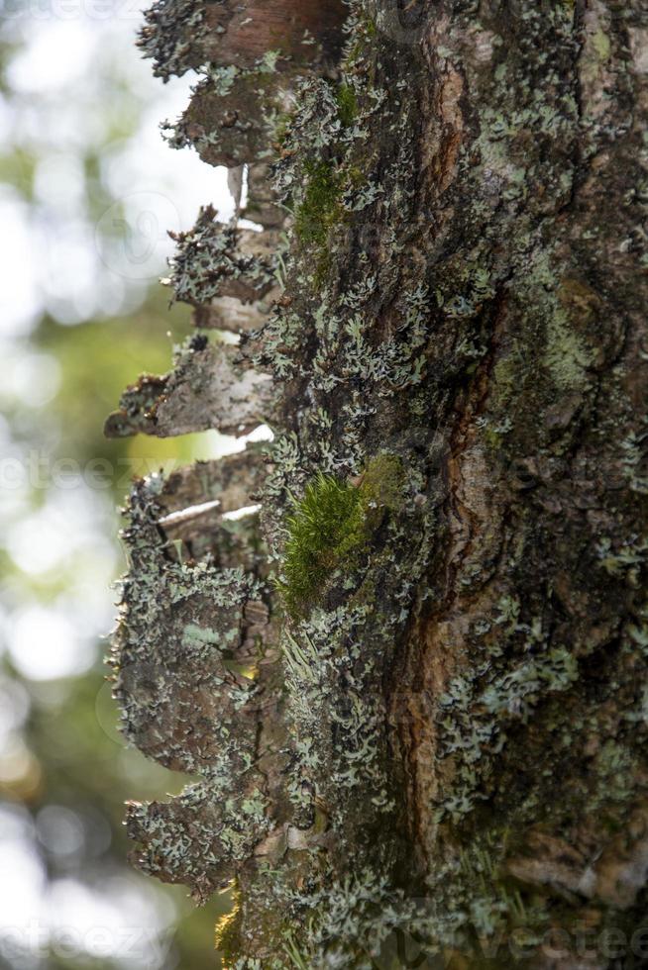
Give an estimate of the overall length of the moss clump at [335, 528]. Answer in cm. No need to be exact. 5
